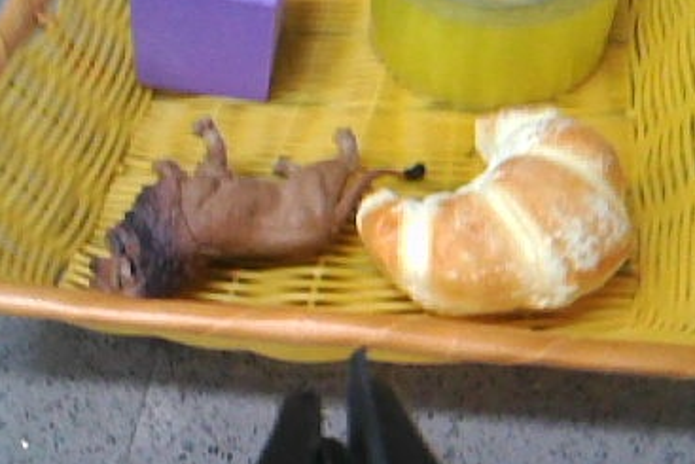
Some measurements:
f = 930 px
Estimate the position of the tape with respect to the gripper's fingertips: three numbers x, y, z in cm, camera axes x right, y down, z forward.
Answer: (5.7, -9.5, 26.5)
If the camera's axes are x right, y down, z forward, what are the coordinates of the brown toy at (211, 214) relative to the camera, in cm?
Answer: (-4.1, 0.4, 33.3)
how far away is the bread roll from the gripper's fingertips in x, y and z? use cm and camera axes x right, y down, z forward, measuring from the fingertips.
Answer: (6.4, -2.1, 18.7)
